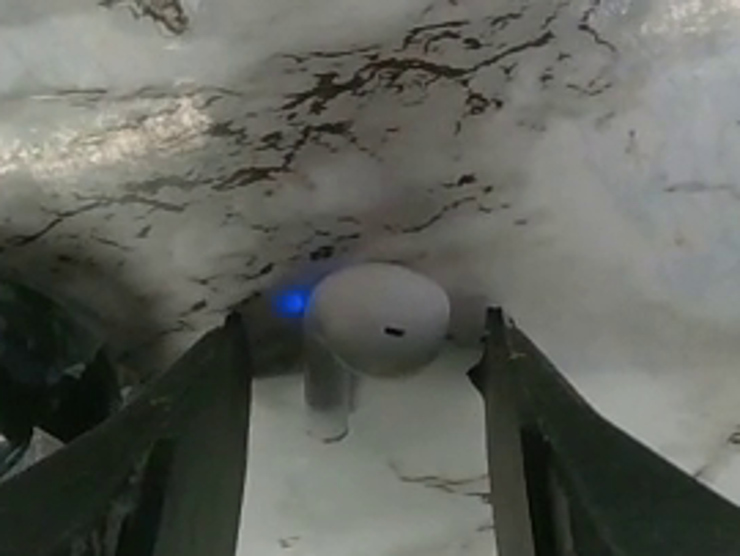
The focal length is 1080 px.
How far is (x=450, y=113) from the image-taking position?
133mm

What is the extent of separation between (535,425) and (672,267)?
0.047 m

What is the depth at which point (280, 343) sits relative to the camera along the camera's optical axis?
153 mm

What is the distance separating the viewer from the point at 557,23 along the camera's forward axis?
12.6cm

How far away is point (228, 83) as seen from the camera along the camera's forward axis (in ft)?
0.437

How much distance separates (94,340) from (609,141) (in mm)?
72

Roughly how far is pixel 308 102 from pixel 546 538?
0.064m

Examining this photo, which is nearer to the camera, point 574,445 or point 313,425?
point 574,445

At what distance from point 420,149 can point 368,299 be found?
0.073 feet

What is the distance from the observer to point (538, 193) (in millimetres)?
138

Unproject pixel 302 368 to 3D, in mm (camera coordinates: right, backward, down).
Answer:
(-9, -156, 13)

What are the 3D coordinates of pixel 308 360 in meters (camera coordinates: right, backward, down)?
(-0.009, -0.153, 0.011)

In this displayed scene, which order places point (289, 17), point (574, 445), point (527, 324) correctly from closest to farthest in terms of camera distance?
1. point (574, 445)
2. point (289, 17)
3. point (527, 324)

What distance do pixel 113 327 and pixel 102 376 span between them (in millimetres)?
13

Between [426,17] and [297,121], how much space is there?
21 millimetres

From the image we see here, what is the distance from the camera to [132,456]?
0.101 metres

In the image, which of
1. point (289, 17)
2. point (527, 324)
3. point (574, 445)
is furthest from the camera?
point (527, 324)

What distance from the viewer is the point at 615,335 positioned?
0.149m

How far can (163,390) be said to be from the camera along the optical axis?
0.121m

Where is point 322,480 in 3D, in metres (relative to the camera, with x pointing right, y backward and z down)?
(-0.007, -0.166, 0.031)

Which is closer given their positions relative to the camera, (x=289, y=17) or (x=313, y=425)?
(x=289, y=17)

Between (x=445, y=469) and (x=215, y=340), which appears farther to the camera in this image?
(x=445, y=469)

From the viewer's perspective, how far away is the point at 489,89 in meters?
0.131
